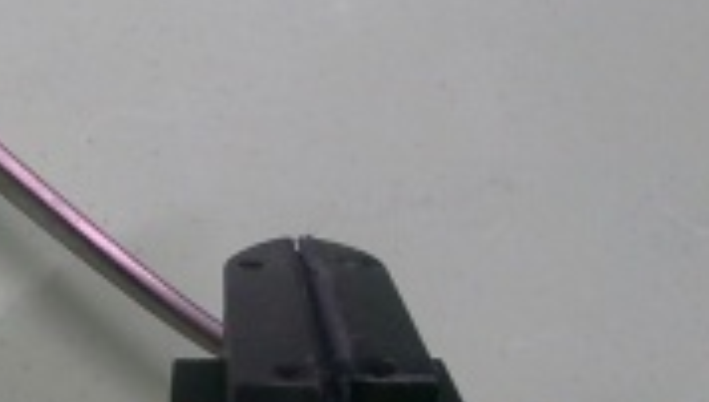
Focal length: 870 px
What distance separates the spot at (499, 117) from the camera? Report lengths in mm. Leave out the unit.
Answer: 181
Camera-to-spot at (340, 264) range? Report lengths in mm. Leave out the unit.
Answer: 101
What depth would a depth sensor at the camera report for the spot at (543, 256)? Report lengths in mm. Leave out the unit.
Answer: 168
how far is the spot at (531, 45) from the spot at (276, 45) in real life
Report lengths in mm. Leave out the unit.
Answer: 61
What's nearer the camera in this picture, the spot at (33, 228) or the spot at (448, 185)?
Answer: spot at (33, 228)
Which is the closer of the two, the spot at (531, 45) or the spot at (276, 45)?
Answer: spot at (276, 45)
